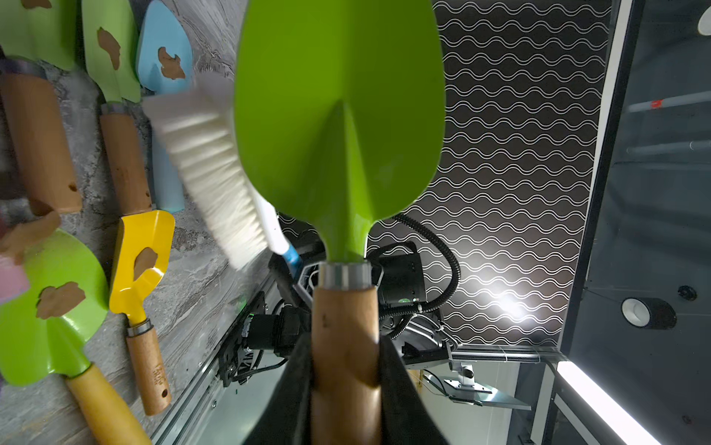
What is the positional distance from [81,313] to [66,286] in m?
0.028

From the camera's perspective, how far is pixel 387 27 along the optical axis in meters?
0.080

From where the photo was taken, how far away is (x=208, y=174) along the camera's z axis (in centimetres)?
10.0

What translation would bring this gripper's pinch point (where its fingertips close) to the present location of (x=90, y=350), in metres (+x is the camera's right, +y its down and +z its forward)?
(-0.219, 0.060, 0.114)

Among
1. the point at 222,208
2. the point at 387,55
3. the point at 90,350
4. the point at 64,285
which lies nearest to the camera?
the point at 387,55

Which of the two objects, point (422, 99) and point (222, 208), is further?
point (222, 208)

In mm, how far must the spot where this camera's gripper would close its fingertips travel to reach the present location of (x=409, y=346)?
494

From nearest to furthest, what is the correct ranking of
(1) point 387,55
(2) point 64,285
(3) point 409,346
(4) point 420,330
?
1. (1) point 387,55
2. (2) point 64,285
3. (4) point 420,330
4. (3) point 409,346

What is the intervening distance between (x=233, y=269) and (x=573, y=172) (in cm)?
94.7

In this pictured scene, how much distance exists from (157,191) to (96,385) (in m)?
0.160

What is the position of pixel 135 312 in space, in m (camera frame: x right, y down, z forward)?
(-0.208, 0.092, 0.241)

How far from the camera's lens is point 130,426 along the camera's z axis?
0.709 feet

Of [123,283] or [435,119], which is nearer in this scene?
[435,119]

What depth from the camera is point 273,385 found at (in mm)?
746

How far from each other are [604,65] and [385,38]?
98.4cm

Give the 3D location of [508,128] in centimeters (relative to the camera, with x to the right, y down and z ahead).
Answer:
(46.3, -22.5, 72.5)

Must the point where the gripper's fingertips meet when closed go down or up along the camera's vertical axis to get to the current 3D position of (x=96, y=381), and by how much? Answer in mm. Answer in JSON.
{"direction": "down", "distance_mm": 77}

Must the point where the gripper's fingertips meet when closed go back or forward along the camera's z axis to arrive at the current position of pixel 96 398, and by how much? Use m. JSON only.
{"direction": "forward", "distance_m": 0.101}

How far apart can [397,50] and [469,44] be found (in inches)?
31.35

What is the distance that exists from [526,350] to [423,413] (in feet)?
3.527

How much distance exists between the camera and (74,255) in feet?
0.603

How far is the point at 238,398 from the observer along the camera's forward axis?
50.5cm

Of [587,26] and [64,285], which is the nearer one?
[64,285]

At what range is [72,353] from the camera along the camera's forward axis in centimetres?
18.9

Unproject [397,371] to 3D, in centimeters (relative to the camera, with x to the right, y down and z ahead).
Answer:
(1.4, 4.5, 7.4)

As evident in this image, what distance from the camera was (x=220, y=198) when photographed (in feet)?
0.347

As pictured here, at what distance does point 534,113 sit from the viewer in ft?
2.351
